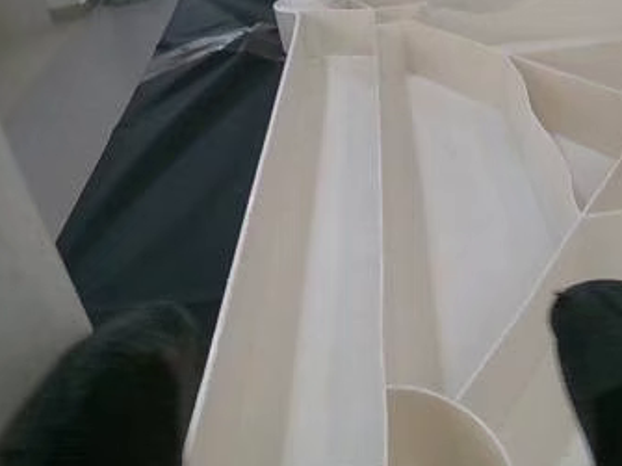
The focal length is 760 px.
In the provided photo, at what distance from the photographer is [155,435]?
3.10 inches

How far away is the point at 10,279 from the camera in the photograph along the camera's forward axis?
75 millimetres

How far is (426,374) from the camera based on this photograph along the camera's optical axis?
0.707 ft

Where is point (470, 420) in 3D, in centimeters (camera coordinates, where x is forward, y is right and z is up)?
(17.9, 3.9, -4.6)

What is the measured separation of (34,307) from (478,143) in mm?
301

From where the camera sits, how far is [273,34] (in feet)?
1.703

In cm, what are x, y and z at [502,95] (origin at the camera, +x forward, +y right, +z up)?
(38.4, 9.9, 6.9)

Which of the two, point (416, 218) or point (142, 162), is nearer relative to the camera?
point (416, 218)

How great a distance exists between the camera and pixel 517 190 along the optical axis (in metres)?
0.312

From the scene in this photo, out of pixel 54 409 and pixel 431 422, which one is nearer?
pixel 54 409

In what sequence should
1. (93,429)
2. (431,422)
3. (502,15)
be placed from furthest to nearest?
(502,15)
(431,422)
(93,429)

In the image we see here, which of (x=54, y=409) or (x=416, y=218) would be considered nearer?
(x=54, y=409)

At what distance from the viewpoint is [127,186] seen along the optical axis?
386mm

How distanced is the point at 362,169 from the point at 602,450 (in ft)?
0.931

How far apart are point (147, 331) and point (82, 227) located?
0.287m

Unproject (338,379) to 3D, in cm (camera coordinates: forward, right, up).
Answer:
(24.1, 1.0, -4.8)

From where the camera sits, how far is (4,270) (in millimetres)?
74

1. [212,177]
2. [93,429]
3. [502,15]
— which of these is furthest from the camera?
[502,15]

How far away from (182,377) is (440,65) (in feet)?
1.201

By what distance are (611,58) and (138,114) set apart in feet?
0.902

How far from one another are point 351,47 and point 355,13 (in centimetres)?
2.2

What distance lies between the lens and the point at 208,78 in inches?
19.07

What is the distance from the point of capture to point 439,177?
0.328 metres
